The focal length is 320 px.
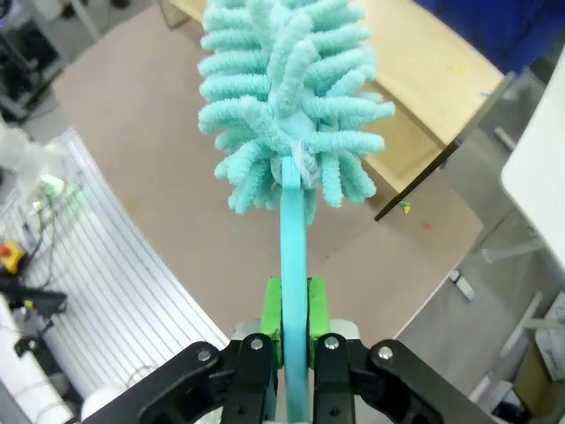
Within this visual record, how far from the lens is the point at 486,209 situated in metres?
1.53

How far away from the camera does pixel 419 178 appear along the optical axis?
0.42 metres

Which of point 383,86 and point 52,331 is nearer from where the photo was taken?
point 383,86

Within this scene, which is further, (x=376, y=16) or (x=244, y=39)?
(x=376, y=16)

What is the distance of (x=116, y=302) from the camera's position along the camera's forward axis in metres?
0.76

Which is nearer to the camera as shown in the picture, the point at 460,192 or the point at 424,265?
the point at 424,265

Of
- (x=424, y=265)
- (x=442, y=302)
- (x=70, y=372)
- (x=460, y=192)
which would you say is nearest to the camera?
(x=424, y=265)

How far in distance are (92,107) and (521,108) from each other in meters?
2.45

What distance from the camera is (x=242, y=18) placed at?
11.4 centimetres

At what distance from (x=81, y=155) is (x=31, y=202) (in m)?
0.23

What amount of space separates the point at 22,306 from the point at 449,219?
4.021 ft

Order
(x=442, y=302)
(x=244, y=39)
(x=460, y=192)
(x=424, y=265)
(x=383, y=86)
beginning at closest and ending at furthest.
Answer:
1. (x=244, y=39)
2. (x=383, y=86)
3. (x=424, y=265)
4. (x=442, y=302)
5. (x=460, y=192)

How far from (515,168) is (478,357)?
1.17 m

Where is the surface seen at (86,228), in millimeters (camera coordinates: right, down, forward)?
(-576, 27, 819)

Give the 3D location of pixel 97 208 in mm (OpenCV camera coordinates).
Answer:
(-546, -33, 833)

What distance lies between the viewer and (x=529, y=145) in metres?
0.70

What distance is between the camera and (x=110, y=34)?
0.82 m

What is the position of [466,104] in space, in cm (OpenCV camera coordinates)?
(23.5, -14.6, 34.2)

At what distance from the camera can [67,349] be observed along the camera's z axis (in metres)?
0.73

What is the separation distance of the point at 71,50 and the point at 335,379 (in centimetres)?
305.7

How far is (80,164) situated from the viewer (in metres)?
0.87

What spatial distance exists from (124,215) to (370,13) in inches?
30.66

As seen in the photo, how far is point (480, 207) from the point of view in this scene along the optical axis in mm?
1534
